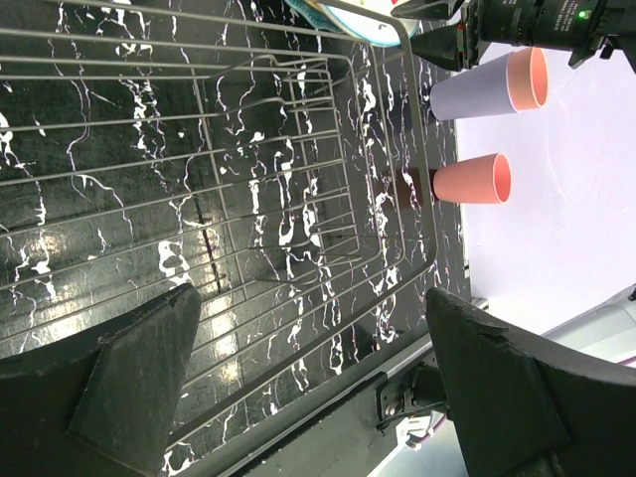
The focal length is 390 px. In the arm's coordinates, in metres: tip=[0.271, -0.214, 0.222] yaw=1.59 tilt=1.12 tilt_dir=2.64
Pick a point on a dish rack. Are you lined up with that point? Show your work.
Dish rack: at (224, 193)
Going straight down, the gripper lands at: (116, 270)
Offset right in the image ≈ 0.092 m
Offset up in the image ≈ 0.070 m
Image right, in the arm's axes = (cos(yaw), sin(yaw)) = (cos(1.59), sin(1.59)) = (-0.019, 1.000)
Image up, in the arm's axes = (-sin(yaw), cos(yaw)) = (-1.000, -0.019)
Move = offset right · image right + offset up · image up = 0.092 · (-0.019, 1.000) + 0.070 · (-1.000, -0.019) = (-0.072, 0.091) m
Goal = tip + move = (0.271, -0.214) + (-0.072, 0.091) = (0.199, -0.123) m
Length of the move = √((-0.072)² + 0.091²) = 0.116 m
Lined up (within 0.02 m)? 0.116 ≥ 0.02, so no
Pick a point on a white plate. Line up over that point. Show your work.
White plate: at (372, 32)
Going straight down, the gripper lands at: (116, 270)
Offset right in the image ≈ 0.230 m
Offset up in the image ≈ 0.260 m
Image right, in the arm's axes = (cos(yaw), sin(yaw)) = (cos(1.59), sin(1.59)) = (-0.019, 1.000)
Image up, in the arm's axes = (-sin(yaw), cos(yaw)) = (-1.000, -0.019)
Move = offset right · image right + offset up · image up = 0.230 · (-0.019, 1.000) + 0.260 · (-1.000, -0.019) = (-0.264, 0.225) m
Goal = tip + move = (0.271, -0.214) + (-0.264, 0.225) = (0.007, 0.011) m
Length of the move = √((-0.264)² + 0.225²) = 0.347 m
Lined up already (within 0.02 m)? 0.347 ≥ 0.02, so no
